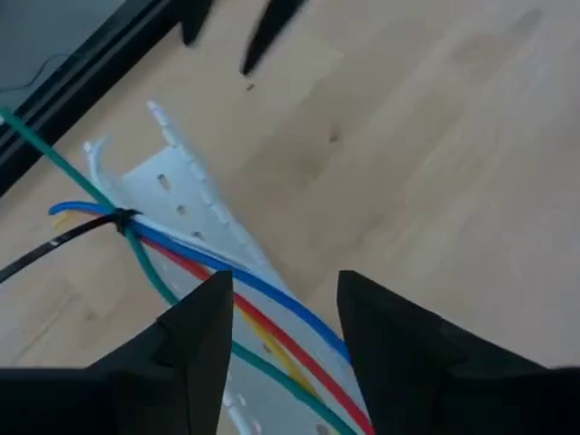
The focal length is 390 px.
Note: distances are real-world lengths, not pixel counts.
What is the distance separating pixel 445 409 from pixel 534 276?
0.617 ft

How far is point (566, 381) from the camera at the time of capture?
0.137 feet

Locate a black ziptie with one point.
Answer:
[121, 220]

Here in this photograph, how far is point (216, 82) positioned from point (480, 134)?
175 millimetres

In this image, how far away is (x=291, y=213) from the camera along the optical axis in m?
0.239

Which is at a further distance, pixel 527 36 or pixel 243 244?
pixel 527 36

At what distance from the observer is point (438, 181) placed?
238 mm

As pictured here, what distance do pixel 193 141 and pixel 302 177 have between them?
7.9 cm

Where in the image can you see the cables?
(261,285)

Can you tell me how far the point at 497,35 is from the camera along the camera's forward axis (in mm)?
269

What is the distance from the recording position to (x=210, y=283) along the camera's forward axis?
0.094m

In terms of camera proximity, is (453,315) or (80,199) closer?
(453,315)

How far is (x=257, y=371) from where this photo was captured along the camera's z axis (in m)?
0.208

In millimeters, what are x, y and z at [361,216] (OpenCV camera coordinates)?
(42, 0, 235)

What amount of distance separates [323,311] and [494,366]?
0.162 metres

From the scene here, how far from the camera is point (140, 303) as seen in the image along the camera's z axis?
0.228 meters

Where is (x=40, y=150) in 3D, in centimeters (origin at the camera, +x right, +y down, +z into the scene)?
(-18.0, -4.9, 26.6)

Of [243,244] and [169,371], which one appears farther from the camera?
[243,244]

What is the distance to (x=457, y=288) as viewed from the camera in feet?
0.716
